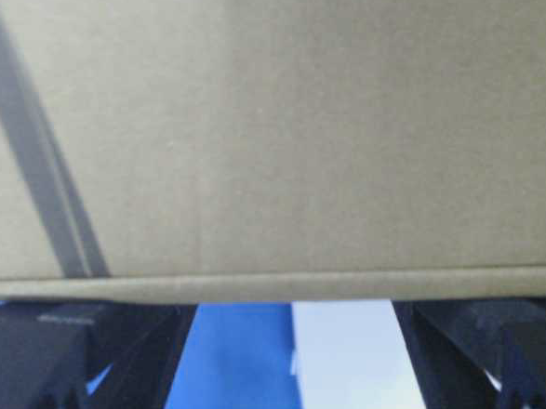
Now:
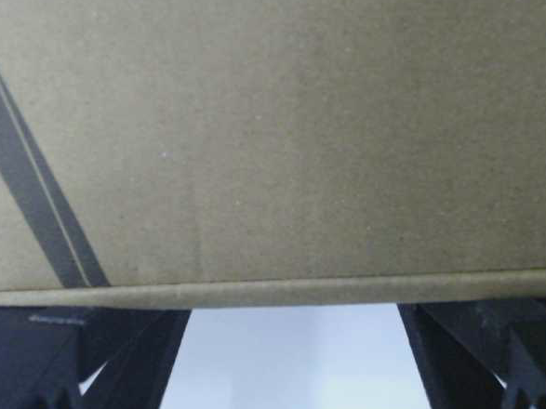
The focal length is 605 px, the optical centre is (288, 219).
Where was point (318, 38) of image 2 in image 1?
moved
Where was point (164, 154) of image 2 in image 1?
moved
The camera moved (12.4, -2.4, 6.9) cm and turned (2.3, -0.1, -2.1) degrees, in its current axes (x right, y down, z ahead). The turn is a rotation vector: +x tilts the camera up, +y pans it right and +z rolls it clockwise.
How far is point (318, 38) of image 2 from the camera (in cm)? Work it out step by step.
Match in image 1: it moved, so can't triangulate
Estimated depth ~ 8.2 cm
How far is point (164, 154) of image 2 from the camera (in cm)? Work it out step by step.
Match in image 1: it moved, so can't triangulate
Estimated depth ~ 9.1 cm
